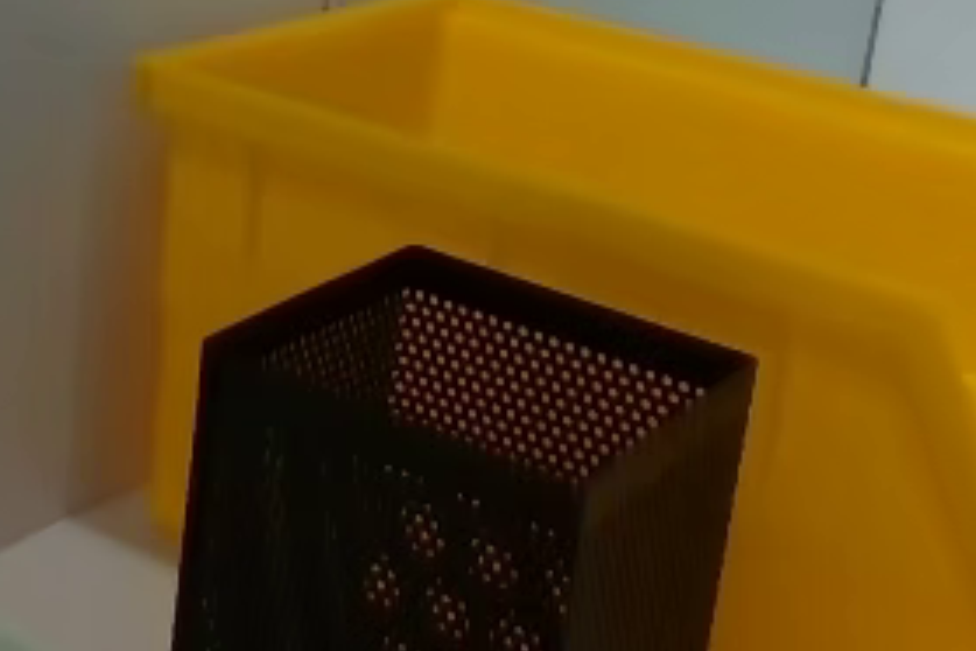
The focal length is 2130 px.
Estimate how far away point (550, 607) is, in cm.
32.5
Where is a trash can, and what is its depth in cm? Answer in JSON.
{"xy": [690, 250], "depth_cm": 40.9}
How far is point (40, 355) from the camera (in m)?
0.50
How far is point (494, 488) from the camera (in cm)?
32.8
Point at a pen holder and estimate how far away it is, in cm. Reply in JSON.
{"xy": [463, 600], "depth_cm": 33.4}
